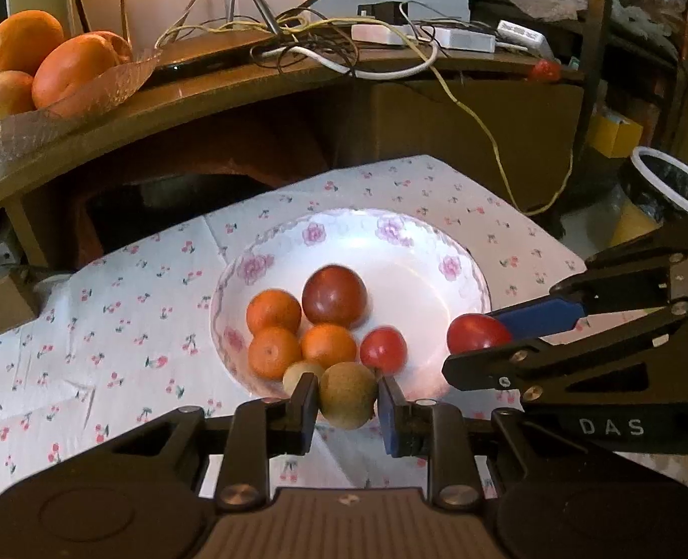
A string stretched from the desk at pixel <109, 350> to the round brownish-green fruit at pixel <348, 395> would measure 21 cm.
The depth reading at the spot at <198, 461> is 8 cm.
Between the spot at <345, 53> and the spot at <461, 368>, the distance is 35 cm.
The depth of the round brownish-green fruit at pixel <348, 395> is 14 cm.
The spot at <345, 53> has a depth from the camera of 36 cm.
